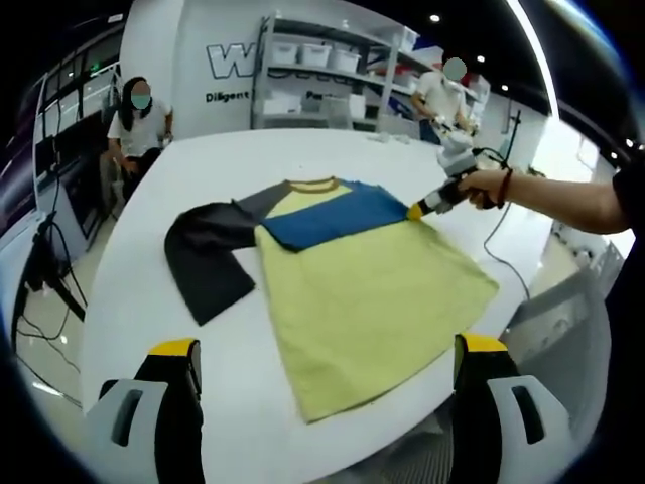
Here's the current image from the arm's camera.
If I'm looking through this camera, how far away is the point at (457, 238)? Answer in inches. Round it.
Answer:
16
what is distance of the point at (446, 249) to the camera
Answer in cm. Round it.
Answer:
36
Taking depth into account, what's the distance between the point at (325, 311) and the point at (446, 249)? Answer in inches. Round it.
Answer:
11
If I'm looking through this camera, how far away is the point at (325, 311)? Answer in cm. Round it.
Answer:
24
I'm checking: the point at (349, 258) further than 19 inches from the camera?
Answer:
No.
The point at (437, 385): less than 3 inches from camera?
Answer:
No.
